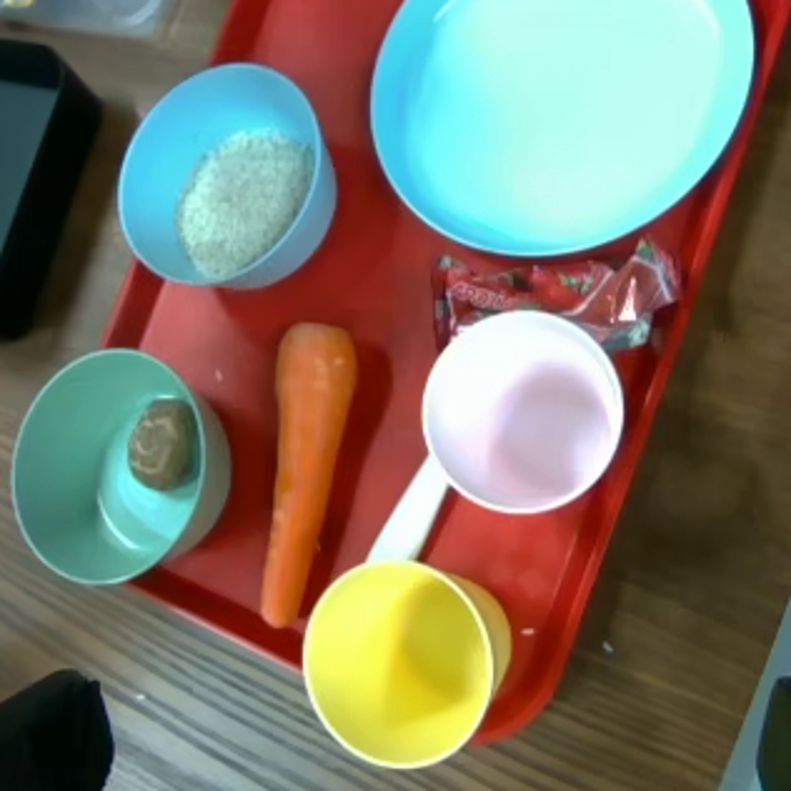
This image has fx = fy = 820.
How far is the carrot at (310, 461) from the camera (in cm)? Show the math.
Physical span ~ 13.3 cm
Endpoints: (301, 598), (319, 326)
Apparent span = sqrt((319 - 301)**2 + (598 - 326)**2) = 273 px
Distance from the camera = focal length * physical span / apparent span = 820 * 13.3 / 273 = 39.9 cm
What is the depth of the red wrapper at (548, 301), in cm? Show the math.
Physical span ~ 10.8 cm
Endpoints: (437, 311), (679, 290)
Apparent span = sqrt((679 - 437)**2 + (311 - 290)**2) = 243 px
Distance from the camera = focal length * physical span / apparent span = 820 * 10.8 / 243 = 36.4 cm
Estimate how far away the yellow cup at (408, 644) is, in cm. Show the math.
Physical span ~ 8.6 cm
Endpoints: (353, 754), (443, 575)
Apparent span = sqrt((443 - 353)**2 + (754 - 575)**2) = 200 px
Distance from the camera = focal length * physical span / apparent span = 820 * 8.6 / 200 = 35.3 cm
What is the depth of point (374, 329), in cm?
42.2
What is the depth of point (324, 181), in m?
0.409
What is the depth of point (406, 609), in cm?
36.6
